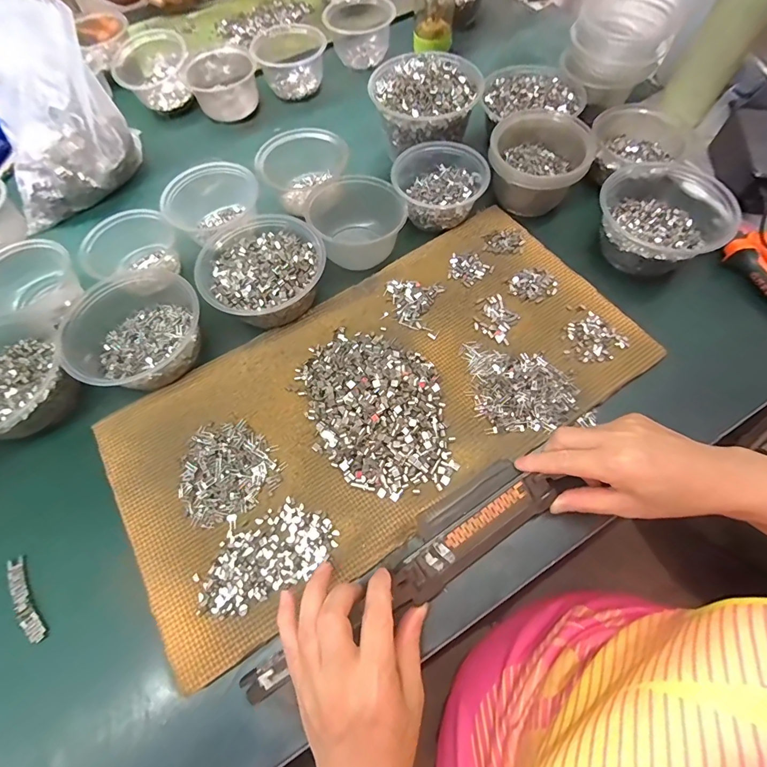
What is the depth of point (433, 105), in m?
0.493
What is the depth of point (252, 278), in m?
0.422
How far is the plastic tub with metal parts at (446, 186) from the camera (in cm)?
49.6
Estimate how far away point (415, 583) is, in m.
0.308
